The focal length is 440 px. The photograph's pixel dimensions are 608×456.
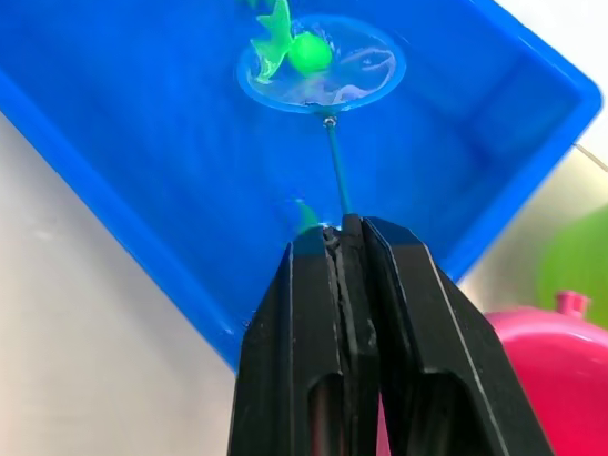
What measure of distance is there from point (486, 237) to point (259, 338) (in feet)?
0.408

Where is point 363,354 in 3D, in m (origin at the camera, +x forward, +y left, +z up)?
(0.062, -0.008, -0.018)

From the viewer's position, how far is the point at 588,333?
0.451 ft

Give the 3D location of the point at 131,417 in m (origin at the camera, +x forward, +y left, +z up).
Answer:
(0.194, 0.077, -0.085)

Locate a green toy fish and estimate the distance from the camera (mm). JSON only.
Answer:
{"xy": [289, 48], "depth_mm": 223}

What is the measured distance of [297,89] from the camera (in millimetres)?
223

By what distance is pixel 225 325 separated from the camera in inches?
5.48

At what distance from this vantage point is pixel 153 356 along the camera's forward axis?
0.202m

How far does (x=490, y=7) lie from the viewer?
215mm

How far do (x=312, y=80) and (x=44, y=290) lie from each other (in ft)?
0.546

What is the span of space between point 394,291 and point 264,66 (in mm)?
190

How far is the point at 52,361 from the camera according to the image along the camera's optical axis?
0.196 metres

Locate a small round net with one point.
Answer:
(318,62)

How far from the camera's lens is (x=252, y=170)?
220 mm

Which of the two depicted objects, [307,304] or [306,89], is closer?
[307,304]

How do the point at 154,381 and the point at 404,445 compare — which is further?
the point at 154,381

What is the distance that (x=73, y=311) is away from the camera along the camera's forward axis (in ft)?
0.668
